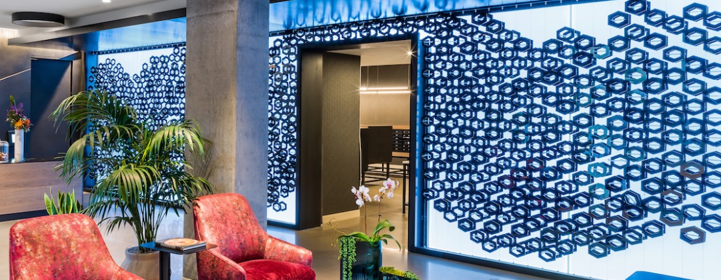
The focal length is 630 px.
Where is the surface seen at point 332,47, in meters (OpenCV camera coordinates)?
(-0.39, -1.20, 8.32)

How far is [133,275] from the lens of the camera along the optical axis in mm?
3676

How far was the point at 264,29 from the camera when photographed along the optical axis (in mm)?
5749

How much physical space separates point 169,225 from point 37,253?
5.25 metres

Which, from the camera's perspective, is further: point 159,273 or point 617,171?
point 617,171

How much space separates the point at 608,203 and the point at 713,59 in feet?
4.72

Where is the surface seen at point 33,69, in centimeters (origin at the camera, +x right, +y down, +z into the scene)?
(-610, -134, 1126)

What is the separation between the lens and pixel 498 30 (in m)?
6.55

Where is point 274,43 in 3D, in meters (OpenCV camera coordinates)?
(-1.19, -1.31, 8.64)

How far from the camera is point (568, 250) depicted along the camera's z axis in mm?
6193

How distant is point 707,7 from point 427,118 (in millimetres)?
2658

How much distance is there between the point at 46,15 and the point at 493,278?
7.23 m

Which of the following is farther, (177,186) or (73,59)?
(73,59)

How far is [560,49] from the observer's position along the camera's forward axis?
6.20 meters

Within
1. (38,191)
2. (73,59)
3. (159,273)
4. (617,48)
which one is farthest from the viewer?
(73,59)

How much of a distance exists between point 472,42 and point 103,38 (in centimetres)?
575

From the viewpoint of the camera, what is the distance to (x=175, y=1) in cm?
794

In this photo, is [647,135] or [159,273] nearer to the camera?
[159,273]

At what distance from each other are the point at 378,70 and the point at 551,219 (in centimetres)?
1066

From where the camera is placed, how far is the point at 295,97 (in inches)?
330

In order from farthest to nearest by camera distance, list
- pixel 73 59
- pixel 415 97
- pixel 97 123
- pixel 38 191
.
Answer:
1. pixel 73 59
2. pixel 38 191
3. pixel 415 97
4. pixel 97 123

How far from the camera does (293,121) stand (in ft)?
27.5

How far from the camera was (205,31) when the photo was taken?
5693 mm
